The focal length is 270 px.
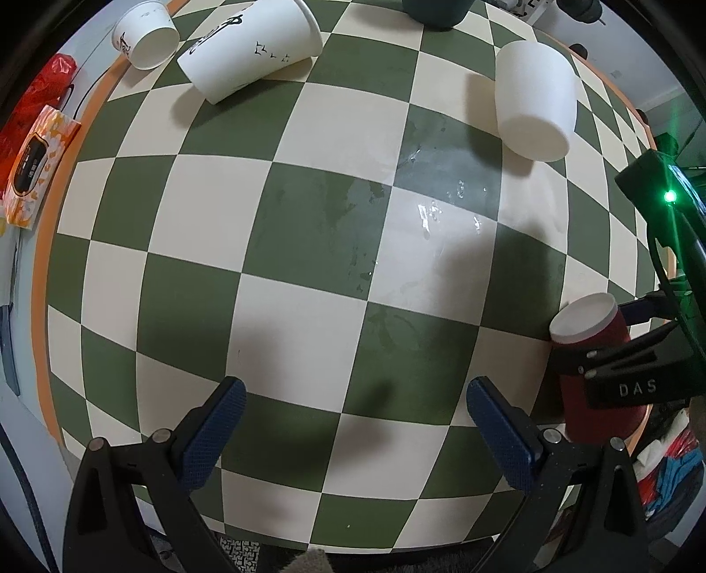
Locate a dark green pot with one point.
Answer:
(435,11)

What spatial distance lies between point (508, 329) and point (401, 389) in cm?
9.0

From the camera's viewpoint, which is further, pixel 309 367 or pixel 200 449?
pixel 309 367

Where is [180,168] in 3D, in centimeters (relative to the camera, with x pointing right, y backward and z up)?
(-12.6, -15.0, 9.5)

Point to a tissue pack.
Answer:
[37, 167]

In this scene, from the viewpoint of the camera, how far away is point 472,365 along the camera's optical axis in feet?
0.566

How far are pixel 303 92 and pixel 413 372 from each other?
21.5cm

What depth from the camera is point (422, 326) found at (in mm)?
168

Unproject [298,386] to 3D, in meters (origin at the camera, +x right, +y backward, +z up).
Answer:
(-0.035, -0.164, -0.056)

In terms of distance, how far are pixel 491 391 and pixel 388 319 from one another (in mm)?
84

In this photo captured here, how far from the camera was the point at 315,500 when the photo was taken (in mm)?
168

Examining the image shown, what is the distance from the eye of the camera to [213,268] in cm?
15.6

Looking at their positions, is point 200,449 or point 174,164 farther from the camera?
point 174,164

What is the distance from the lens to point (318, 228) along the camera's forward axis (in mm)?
161

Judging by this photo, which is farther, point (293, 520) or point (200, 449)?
point (293, 520)

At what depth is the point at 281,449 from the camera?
0.164m

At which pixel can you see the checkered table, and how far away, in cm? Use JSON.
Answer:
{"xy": [308, 220], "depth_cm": 16.0}

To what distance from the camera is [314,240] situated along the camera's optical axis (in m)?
0.161

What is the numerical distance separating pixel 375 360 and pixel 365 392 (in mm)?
22

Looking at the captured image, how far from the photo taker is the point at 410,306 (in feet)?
0.549
